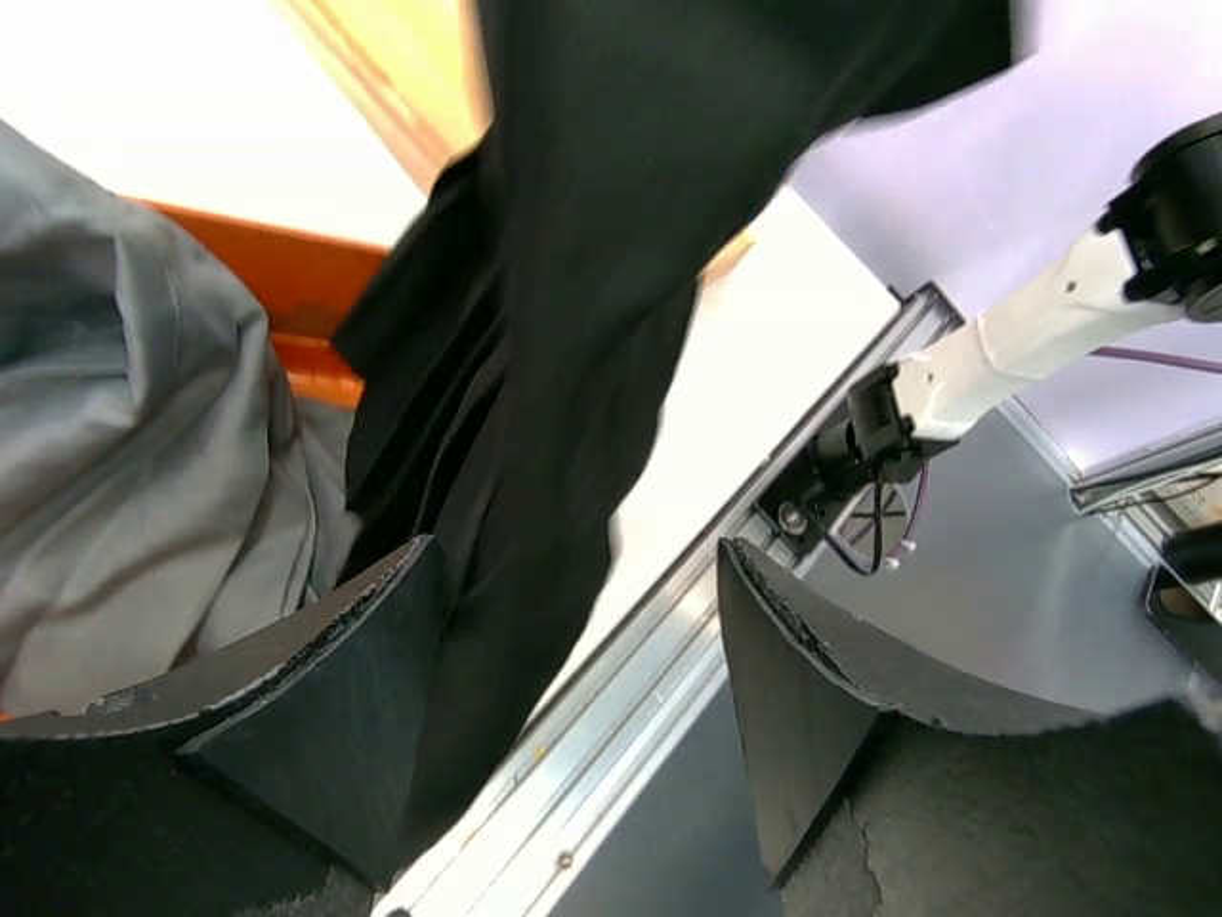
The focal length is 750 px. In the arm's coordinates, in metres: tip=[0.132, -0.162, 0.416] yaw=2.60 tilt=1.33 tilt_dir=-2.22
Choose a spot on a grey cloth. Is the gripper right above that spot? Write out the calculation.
Grey cloth: pixel (172, 507)
Going straight down, the gripper lands at: (362, 725)
Error right in the picture: about -0.124 m
Error up in the picture: about 0.095 m
Picture right, in the arm's axes = (cos(yaw), sin(yaw)) = (cos(2.60), sin(2.60)) = (-0.857, 0.516)
Picture up, in the arm's axes = (-sin(yaw), cos(yaw)) = (-0.516, -0.857)
Move = error right * picture right + error up * picture up = -0.124 * (-0.857, 0.516) + 0.095 * (-0.516, -0.857) = (0.057, -0.145) m
Target = tip + move = (0.132, -0.162) + (0.057, -0.145) = (0.189, -0.307) m
Length of the move = sqrt(0.057^2 + (-0.145)^2) = 0.156 m
Lined up (within 0.02 m)? 0.156 >= 0.02, so no
